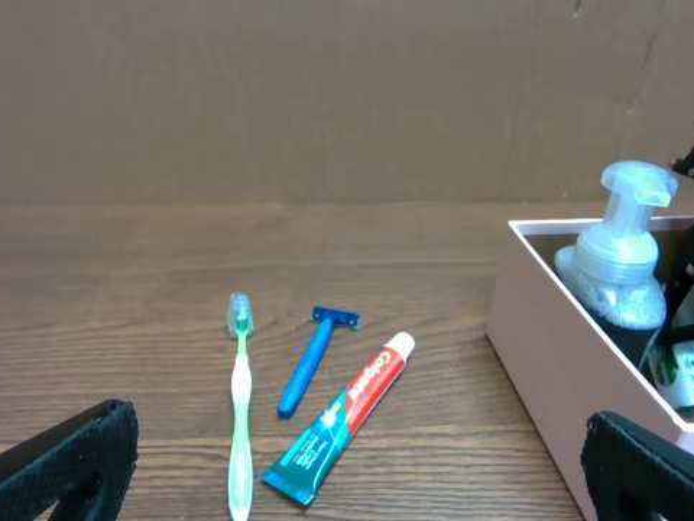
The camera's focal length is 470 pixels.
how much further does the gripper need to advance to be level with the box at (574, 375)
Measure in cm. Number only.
13.5
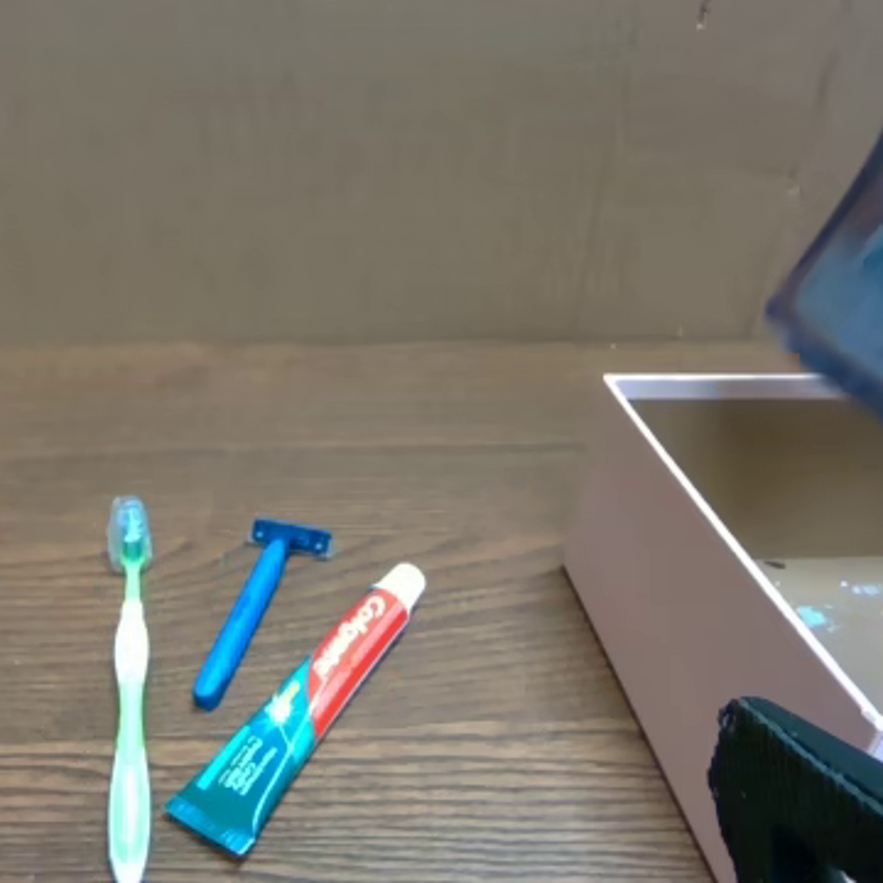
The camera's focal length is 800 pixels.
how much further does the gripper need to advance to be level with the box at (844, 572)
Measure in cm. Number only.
24.7
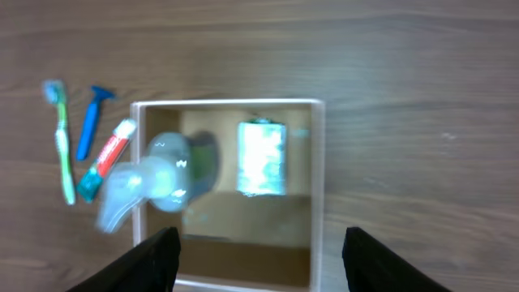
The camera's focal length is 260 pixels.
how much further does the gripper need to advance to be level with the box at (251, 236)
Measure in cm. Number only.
20.0
